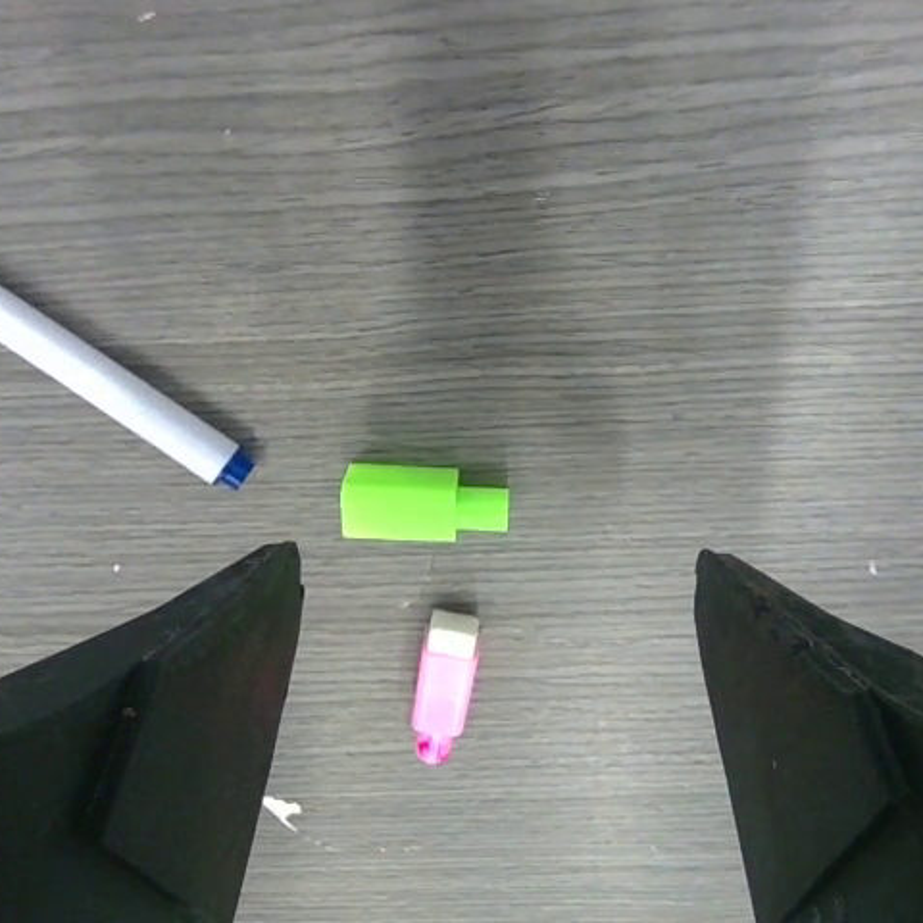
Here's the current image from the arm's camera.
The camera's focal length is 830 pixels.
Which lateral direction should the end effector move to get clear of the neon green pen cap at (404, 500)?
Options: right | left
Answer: right
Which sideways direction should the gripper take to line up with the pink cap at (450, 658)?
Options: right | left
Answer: left
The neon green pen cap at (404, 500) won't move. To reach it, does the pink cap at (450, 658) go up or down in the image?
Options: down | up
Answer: up
